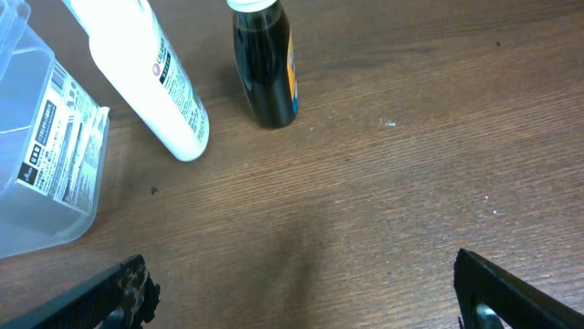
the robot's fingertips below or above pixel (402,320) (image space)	above
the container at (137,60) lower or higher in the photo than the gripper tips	higher
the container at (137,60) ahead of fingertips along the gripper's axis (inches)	3.3
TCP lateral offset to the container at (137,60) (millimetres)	left by 76
